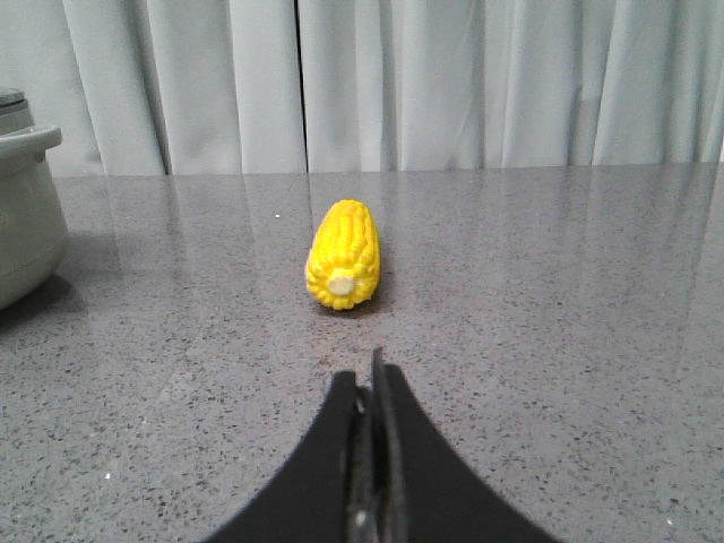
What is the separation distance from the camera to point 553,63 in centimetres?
71.0

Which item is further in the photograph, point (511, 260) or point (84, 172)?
point (84, 172)

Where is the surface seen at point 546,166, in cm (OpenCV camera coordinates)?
(25.7, -12.5, 76.2)

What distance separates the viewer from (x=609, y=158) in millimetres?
759

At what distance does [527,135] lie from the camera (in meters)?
0.749

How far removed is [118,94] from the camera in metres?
0.739

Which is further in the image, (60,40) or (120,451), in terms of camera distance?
(60,40)

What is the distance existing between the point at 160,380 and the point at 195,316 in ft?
0.253

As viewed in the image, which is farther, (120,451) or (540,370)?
(540,370)

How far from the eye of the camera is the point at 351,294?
363mm

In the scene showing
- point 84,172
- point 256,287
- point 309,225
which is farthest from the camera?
point 84,172

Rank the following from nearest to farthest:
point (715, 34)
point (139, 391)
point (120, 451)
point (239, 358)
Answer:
point (120, 451) < point (139, 391) < point (239, 358) < point (715, 34)

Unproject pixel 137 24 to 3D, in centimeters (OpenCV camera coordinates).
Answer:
(-28.3, -29.9, 71.9)

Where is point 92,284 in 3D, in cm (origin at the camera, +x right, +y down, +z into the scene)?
(-20.7, 2.0, 43.6)

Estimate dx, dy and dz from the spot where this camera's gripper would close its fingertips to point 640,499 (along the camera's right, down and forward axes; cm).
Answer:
(10.8, 6.3, 10.4)

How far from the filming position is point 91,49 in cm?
71.3

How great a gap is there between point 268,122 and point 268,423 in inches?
21.86

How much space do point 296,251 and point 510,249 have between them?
185mm

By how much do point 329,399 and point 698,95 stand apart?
0.798m

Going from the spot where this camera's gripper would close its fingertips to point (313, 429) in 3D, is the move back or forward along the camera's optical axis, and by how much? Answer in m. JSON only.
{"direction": "back", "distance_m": 0.028}

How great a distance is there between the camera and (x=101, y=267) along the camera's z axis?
471 millimetres

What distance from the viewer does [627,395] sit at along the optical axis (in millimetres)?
282

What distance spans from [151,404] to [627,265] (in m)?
0.356

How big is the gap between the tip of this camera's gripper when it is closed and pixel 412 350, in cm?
21.7

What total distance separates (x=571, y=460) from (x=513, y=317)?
0.433 ft

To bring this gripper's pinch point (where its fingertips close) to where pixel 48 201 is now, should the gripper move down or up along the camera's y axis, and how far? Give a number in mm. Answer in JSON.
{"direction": "up", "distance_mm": 72}

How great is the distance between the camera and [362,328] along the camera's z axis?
0.356 m
